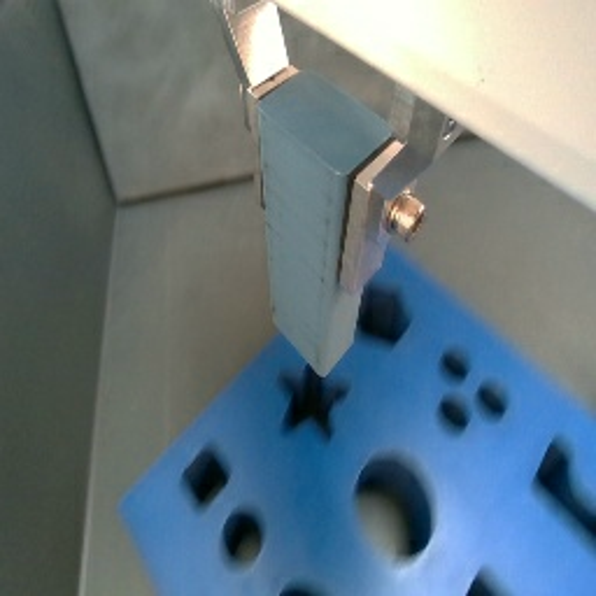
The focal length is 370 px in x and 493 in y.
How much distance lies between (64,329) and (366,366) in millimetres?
222

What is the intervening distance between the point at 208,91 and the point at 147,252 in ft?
0.471

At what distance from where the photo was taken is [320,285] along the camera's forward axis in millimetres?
142

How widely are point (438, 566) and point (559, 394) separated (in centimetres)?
11.9

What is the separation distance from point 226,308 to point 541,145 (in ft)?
0.924

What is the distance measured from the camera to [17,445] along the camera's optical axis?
212 mm

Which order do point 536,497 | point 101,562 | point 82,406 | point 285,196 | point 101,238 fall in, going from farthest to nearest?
point 101,238
point 82,406
point 101,562
point 536,497
point 285,196

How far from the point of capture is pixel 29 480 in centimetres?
21.3

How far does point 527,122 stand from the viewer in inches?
2.59

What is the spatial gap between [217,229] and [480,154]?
31.1 centimetres

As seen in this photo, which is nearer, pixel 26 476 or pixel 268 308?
pixel 26 476

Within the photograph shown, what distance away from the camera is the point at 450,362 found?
0.249 metres

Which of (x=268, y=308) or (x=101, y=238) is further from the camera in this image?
(x=101, y=238)

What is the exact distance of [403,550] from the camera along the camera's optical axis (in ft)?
0.763

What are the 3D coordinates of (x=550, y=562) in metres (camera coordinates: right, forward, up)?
(0.133, 0.185, -0.101)

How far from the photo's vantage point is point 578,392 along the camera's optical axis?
28.3 cm

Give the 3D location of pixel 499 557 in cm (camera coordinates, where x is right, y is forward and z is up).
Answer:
(10.7, 18.6, -10.0)

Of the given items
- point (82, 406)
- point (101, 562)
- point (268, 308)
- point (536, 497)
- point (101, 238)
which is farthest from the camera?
point (101, 238)

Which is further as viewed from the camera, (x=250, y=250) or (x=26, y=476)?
(x=250, y=250)

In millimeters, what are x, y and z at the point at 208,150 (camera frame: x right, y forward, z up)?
(-90, 394, 122)

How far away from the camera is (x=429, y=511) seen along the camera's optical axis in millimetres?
201

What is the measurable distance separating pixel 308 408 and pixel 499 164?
0.327m

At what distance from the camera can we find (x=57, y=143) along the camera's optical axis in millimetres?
315
